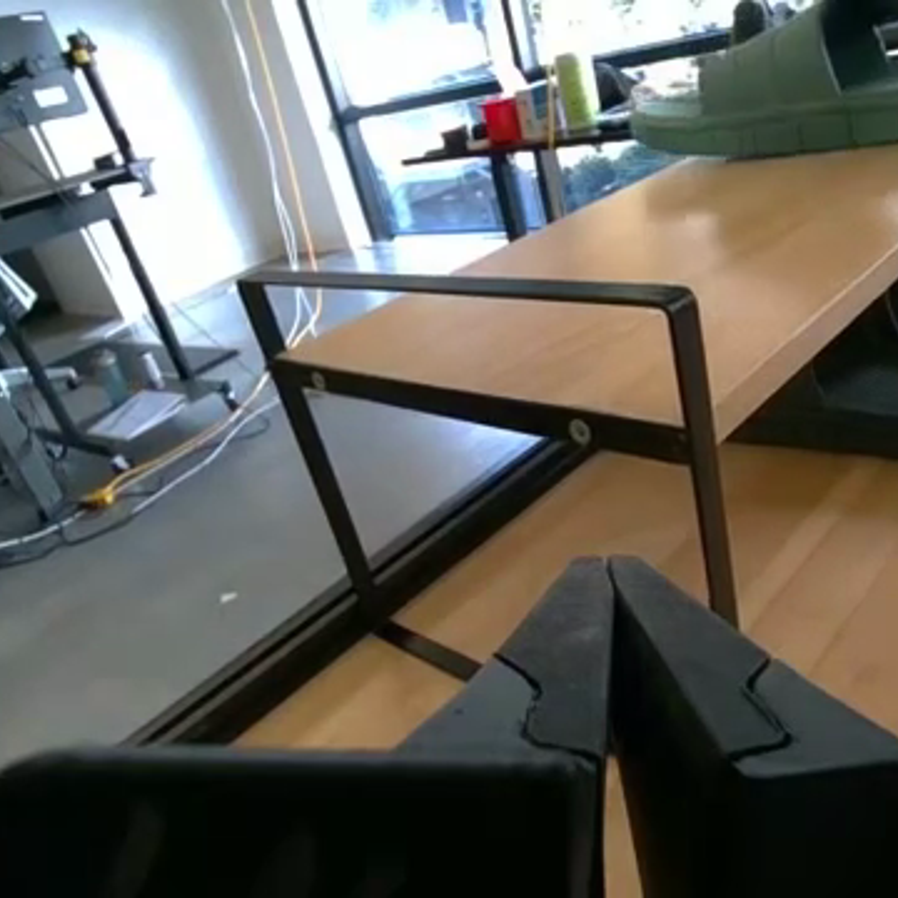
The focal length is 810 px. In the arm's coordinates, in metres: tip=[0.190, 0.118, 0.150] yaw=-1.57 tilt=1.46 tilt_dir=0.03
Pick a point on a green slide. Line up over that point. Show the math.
Green slide: pixel (801, 96)
Spot straight below the gripper: below the image
Gap right in the image ≈ 0.146 m
Gap up in the image ≈ 0.415 m
Image right, in the arm's axes = (cos(yaw), sin(yaw)) = (cos(-1.57), sin(-1.57)) = (0.001, -1.000)
Image up, in the arm's axes = (-sin(yaw), cos(yaw)) = (1.000, 0.001)
Move = gap right · image right + gap up · image up = 0.146 · (0.001, -1.000) + 0.415 · (1.000, 0.001) = (0.415, -0.146) m
Goal = tip + move = (0.190, 0.118) + (0.415, -0.146) = (0.605, -0.028) m
Length of the move = √(0.415² + (-0.146)²) = 0.440 m
Lined up to begin with (within 0.02 m)? 0.440 ≥ 0.02, so no
